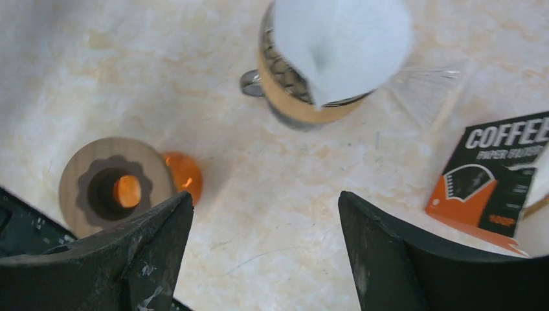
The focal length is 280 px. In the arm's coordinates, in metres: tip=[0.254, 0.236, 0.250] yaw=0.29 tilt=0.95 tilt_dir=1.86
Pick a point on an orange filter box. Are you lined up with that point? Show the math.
Orange filter box: at (477, 200)
Going straight down, the gripper lands at: (269, 186)
Offset right in the picture ≈ 0.228 m
Offset up in the picture ≈ -0.014 m
Picture right, in the arm's axes = (cos(yaw), sin(yaw)) = (cos(0.29), sin(0.29)) = (0.958, 0.286)
Picture up, in the arm's axes = (-sin(yaw), cos(yaw)) = (-0.286, 0.958)
Move = offset right × picture right + offset up × picture up = 0.228 × (0.958, 0.286) + (-0.014) × (-0.286, 0.958) = (0.222, 0.052) m
New position = tip + move = (0.254, 0.236) + (0.222, 0.052) = (0.476, 0.288) m
Distance to move = √(0.222² + 0.052²) = 0.228 m
Lined up (within 0.02 m)? 0.228 ≥ 0.02, so no
